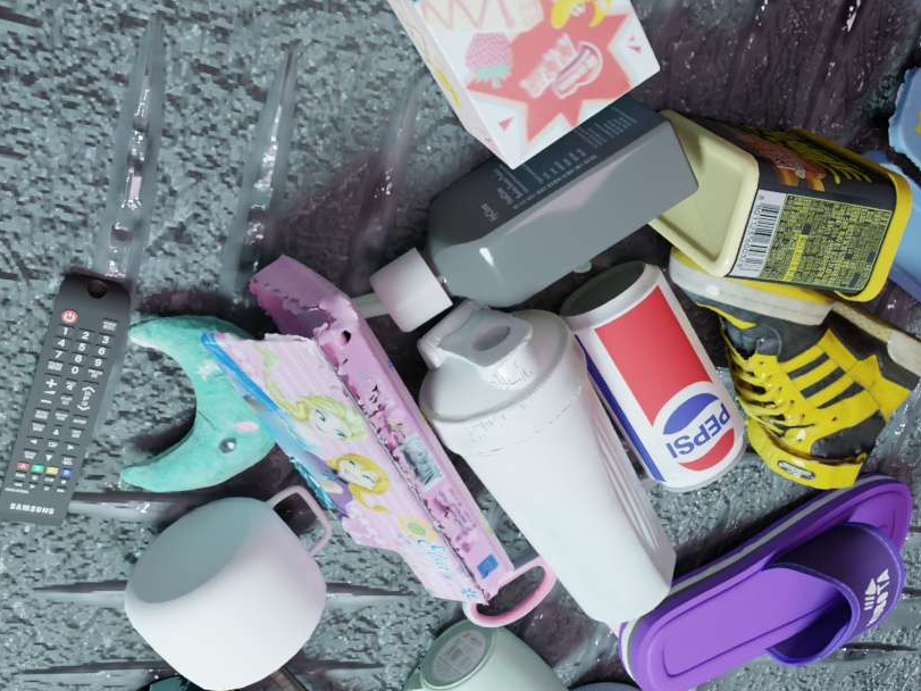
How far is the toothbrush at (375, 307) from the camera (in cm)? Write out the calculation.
Edges: (355, 304), (590, 271)
Actual size across the view: about 13.7 cm
Size in the image = sqrt((590 - 355)^2 + (304 - 271)^2) = 237 px
Focal length: about 1040 px
Depth = focal length * actual size / size in the image = 1040 * 13.7 / 237 = 60.1 cm
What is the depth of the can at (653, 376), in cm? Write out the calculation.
Edges: (599, 274), (714, 481)
Actual size across the view: about 14.5 cm
Size in the image = sqrt((714 - 599)^2 + (481 - 274)^2) = 237 px
Depth = focal length * actual size / size in the image = 1040 * 14.5 / 237 = 63.6 cm
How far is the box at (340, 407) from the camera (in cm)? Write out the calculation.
Edges: (250, 283), (488, 601)
Actual size across the view: about 22.0 cm
Size in the image = sqrt((488 - 250)^2 + (601 - 283)^2) = 397 px
Depth = focal length * actual size / size in the image = 1040 * 22.0 / 397 = 57.6 cm
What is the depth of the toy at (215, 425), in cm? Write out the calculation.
Edges: (197, 315), (197, 489)
Actual size across the view: about 9.4 cm
Size in the image = 489 - 315 = 174 px
Depth = focal length * actual size / size in the image = 1040 * 9.4 / 174 = 56.2 cm
